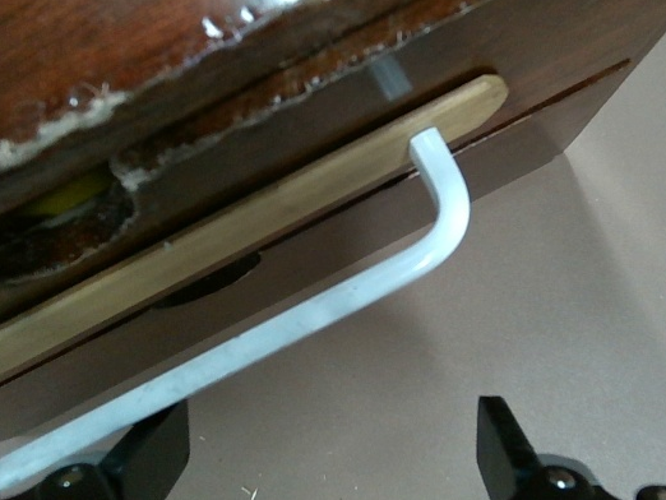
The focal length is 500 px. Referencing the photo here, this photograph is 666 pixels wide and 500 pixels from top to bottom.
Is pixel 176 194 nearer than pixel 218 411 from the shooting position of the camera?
Yes

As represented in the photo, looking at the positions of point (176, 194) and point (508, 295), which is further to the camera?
point (508, 295)

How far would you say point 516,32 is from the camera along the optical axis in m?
0.098

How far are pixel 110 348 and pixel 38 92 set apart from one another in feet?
0.489

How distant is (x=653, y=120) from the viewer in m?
0.260

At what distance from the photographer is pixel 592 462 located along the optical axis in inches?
9.40

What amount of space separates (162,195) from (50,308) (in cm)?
4.4

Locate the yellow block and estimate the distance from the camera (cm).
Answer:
(78, 194), 8.6 cm

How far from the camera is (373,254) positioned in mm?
272

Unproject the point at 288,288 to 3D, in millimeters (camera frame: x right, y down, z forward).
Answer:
(-22, 20, 255)

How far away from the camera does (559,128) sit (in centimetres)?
19.9

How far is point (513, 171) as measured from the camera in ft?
0.790

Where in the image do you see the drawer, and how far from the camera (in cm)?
(268, 223), 12.8 cm

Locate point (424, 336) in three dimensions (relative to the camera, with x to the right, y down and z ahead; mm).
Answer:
(49, 46, 262)

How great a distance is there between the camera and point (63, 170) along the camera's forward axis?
0.078 m

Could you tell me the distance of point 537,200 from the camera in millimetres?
263

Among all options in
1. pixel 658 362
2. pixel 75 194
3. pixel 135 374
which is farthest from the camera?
pixel 135 374

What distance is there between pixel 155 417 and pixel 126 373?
136 millimetres

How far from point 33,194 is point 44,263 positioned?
2.5 cm
